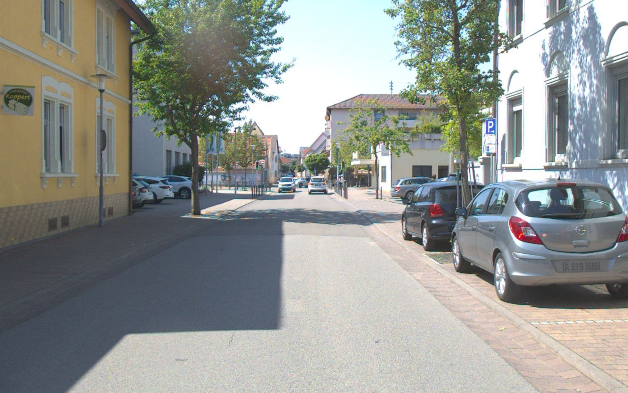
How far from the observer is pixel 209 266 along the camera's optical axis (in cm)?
1186

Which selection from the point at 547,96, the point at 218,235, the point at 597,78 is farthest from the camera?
the point at 218,235

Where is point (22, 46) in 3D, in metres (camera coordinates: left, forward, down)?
(6.74, 14.22, -3.30)

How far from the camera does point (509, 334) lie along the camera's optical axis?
6.96 meters

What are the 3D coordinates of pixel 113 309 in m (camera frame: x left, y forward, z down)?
(2.73, 8.43, 1.46)

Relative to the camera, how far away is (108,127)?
71.3ft

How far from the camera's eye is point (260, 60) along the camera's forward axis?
1128 inches

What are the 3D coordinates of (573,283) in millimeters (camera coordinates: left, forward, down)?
(-3106, 7267, 993)

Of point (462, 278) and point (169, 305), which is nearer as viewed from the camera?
point (169, 305)

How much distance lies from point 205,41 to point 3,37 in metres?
10.4

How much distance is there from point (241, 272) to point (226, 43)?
47.0 feet

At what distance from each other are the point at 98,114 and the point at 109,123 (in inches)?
71.2

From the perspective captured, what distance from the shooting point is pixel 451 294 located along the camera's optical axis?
29.1 feet

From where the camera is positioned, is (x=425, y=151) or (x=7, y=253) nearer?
(x=7, y=253)

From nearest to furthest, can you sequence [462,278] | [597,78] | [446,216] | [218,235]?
[462,278], [597,78], [446,216], [218,235]

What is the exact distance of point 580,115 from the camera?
12.5 metres

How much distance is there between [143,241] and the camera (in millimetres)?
16374

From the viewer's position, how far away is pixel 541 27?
46.9ft

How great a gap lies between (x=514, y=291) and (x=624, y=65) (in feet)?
19.3

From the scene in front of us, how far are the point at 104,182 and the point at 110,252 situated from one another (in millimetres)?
6866

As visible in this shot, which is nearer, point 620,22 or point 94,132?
point 620,22

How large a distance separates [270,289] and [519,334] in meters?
3.73

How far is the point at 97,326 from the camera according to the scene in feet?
24.6
